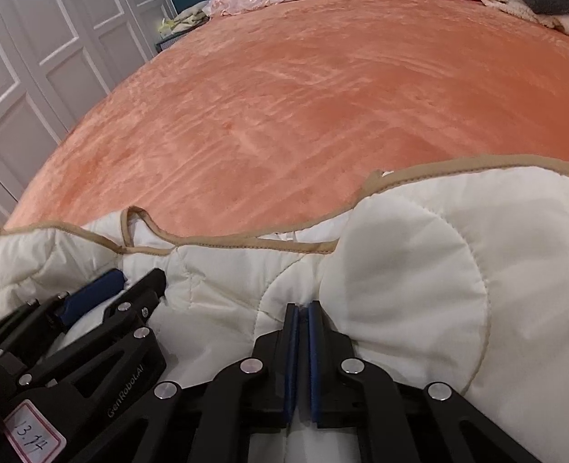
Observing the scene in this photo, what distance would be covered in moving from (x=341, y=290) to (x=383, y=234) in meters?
0.028

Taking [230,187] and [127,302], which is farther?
[230,187]

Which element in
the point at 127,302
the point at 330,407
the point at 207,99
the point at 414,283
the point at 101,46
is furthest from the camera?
the point at 101,46

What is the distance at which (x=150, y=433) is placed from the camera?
0.046 m

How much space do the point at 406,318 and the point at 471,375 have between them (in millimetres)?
31

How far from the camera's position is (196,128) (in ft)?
0.831

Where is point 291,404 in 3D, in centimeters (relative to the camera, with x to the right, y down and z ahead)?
(0.1, 4.6, 6.4)

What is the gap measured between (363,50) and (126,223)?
0.317 metres

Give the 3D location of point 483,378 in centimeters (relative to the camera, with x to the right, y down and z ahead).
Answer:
(6.1, 4.5, 6.1)

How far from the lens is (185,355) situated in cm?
10.2

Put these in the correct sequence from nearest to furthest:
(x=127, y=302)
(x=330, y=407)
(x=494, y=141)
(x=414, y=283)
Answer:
(x=330, y=407)
(x=414, y=283)
(x=127, y=302)
(x=494, y=141)

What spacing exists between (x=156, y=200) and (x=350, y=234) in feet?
0.523

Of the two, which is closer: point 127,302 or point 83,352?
point 83,352

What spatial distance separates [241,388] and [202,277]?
80mm

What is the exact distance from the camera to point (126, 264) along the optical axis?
16.4 cm

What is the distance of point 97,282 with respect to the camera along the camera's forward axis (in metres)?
0.142

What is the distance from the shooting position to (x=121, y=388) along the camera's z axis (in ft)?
0.222

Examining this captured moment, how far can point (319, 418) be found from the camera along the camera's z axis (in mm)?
61

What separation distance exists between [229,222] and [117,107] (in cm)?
46.8

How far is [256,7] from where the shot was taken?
848 mm

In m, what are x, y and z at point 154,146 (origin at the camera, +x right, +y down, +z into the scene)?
(-0.137, -0.088, 0.261)

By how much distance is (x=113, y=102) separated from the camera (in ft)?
1.592
